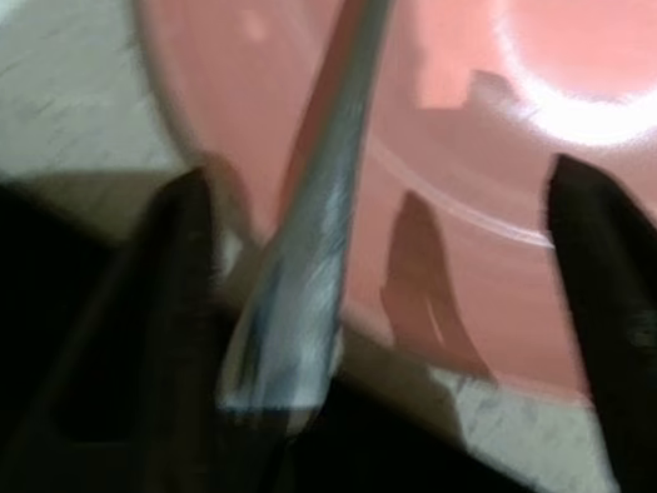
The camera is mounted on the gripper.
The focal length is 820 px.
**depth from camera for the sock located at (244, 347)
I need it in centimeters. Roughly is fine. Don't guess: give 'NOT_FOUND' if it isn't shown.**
NOT_FOUND

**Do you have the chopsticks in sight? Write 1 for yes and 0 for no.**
0

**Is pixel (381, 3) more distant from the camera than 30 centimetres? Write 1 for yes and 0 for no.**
0

